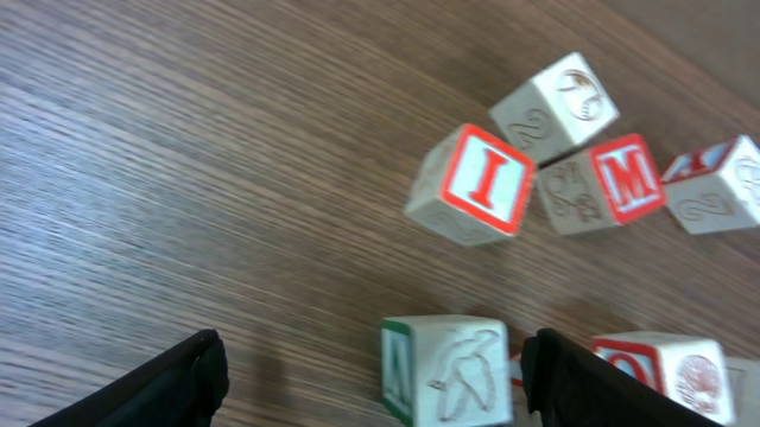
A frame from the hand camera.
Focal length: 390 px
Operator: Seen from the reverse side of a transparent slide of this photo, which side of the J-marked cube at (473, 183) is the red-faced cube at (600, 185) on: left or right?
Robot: left
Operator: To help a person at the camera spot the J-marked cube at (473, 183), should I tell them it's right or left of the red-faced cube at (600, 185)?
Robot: left
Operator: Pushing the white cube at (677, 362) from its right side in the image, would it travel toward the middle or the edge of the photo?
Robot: the middle
